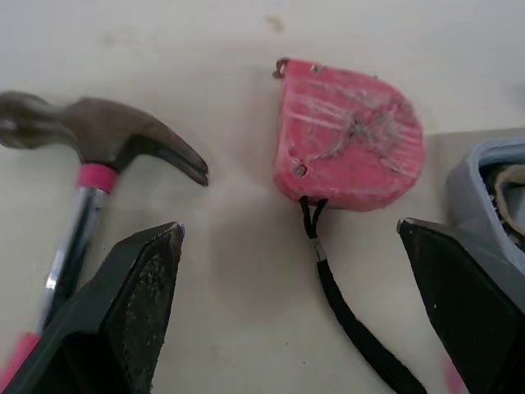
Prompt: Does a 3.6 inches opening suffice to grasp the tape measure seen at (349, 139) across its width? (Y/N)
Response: Y

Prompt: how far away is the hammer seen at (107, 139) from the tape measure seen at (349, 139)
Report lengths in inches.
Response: Approximately 3.3 inches

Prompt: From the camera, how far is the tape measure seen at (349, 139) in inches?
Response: Approximately 4.7 inches

